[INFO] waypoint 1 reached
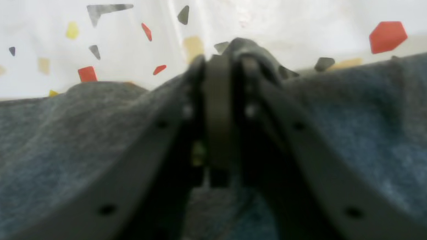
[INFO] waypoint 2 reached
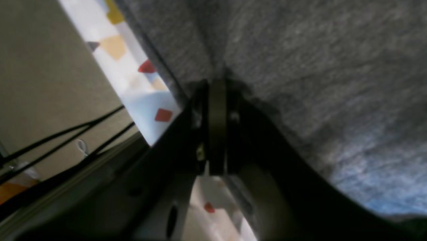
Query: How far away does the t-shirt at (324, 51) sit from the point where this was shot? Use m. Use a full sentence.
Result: The z-distance from the camera to the t-shirt at (324, 51) is 0.091 m.
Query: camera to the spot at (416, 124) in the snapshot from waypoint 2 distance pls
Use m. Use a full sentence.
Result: The spot at (416, 124) in the snapshot from waypoint 2 has a depth from the camera of 0.091 m.
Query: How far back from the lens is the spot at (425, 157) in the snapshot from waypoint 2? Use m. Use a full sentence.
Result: The spot at (425, 157) in the snapshot from waypoint 2 appears at a camera distance of 0.092 m.
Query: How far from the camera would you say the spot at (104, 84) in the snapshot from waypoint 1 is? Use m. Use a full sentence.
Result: The picture puts the spot at (104, 84) in the snapshot from waypoint 1 at a depth of 0.148 m.
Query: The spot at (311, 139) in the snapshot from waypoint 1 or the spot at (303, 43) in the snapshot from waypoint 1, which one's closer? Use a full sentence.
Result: Looking at the spot at (303, 43) in the snapshot from waypoint 1 and the spot at (311, 139) in the snapshot from waypoint 1, what sits nearer the lens is the spot at (311, 139) in the snapshot from waypoint 1.
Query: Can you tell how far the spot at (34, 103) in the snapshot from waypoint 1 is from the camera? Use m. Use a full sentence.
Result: Judging by eye, the spot at (34, 103) in the snapshot from waypoint 1 is 0.160 m from the camera.
